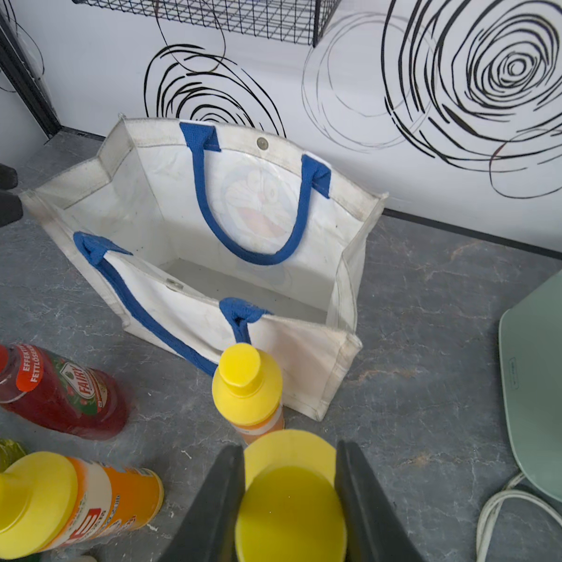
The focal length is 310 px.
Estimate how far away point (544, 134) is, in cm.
44.4
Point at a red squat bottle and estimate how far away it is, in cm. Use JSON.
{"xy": [68, 396], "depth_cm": 31.8}
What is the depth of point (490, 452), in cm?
39.3
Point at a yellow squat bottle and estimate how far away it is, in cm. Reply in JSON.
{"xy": [248, 373], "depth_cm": 20.1}
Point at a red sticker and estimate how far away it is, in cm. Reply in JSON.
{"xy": [30, 373], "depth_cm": 27.8}
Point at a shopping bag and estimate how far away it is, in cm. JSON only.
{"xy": [205, 223], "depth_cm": 44.3}
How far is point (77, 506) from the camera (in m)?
0.21
